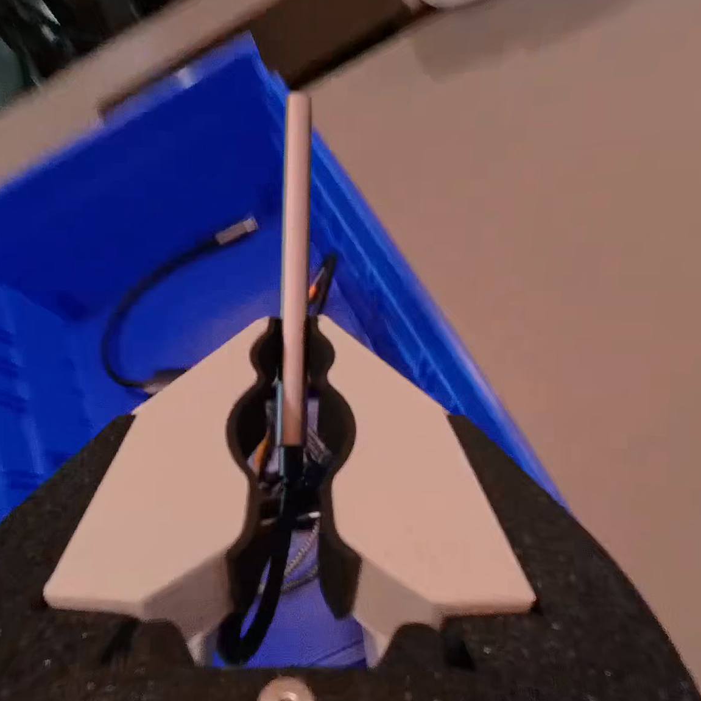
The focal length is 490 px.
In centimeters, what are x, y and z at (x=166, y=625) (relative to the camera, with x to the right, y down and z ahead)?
(-2.3, 3.4, 5.7)

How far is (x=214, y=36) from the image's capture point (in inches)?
16.58

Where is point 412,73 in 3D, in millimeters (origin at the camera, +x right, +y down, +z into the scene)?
(39, -196, 368)

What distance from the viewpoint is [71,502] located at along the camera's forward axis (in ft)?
0.234

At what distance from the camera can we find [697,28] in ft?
1.127

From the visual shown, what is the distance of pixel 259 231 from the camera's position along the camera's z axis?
0.337 metres

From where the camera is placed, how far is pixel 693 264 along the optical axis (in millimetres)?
285

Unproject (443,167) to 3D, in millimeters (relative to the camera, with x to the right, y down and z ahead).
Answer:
(55, -117, 334)

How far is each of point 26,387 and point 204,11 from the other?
370 millimetres

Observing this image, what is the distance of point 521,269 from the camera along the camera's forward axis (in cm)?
29.9

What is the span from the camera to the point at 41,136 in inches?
16.24

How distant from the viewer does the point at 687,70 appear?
33.2 cm

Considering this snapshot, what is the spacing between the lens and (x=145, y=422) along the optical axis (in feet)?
0.292
